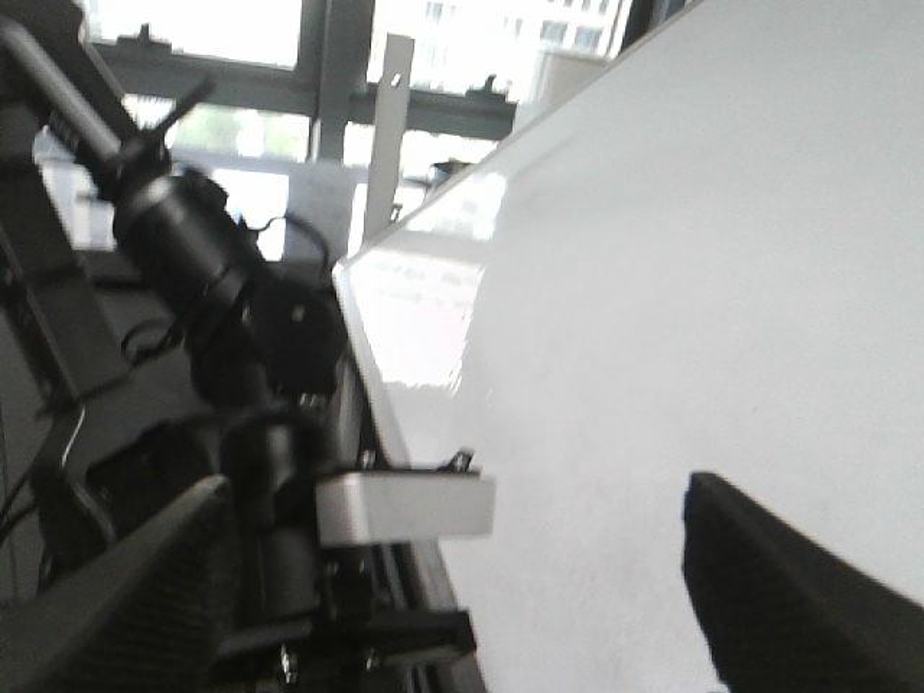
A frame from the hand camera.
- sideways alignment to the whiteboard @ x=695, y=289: right: 0.169 m
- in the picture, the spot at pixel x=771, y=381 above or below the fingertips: above
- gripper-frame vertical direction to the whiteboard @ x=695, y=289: down
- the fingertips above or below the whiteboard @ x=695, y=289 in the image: below
